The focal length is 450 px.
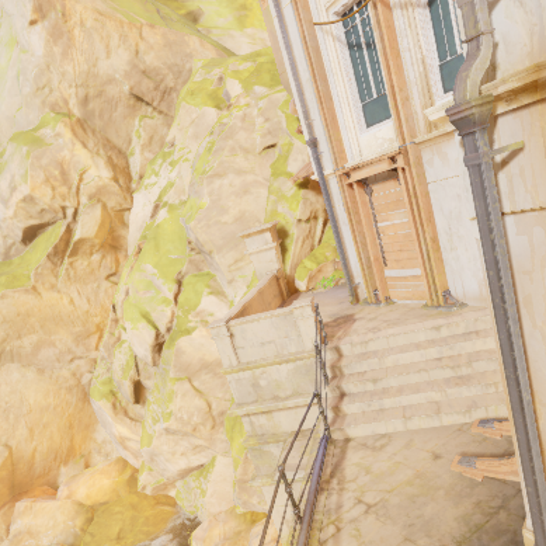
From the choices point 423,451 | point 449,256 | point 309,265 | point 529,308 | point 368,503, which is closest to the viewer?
point 529,308

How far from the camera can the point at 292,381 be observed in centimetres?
1026

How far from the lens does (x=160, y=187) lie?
2080 centimetres

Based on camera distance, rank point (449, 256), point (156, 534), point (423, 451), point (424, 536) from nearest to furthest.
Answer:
1. point (424, 536)
2. point (423, 451)
3. point (449, 256)
4. point (156, 534)

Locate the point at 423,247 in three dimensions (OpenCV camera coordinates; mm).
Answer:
(3299, -494, 10187)

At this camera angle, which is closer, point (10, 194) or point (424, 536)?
point (424, 536)

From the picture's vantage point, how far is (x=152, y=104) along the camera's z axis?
843 inches

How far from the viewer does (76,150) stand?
20.3 m

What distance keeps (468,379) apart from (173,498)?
18192mm

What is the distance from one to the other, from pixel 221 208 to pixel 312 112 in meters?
6.56

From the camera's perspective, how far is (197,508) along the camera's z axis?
63.3ft

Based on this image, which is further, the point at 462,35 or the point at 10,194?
the point at 10,194

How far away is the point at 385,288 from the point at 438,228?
7.74 ft

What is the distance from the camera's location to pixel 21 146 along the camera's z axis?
1992 centimetres

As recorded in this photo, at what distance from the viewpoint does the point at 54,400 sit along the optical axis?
2160 cm

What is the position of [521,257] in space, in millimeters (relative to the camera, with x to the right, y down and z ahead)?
(1949, -98, 3648)

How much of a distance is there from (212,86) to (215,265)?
788 cm

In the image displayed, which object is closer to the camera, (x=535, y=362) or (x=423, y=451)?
(x=535, y=362)

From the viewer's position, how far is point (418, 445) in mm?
7196

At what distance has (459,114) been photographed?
3.36 meters

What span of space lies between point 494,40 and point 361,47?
8089 mm

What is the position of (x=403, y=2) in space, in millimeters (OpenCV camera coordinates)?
(2451, -5048, 9333)

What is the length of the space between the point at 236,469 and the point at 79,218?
43.7 ft
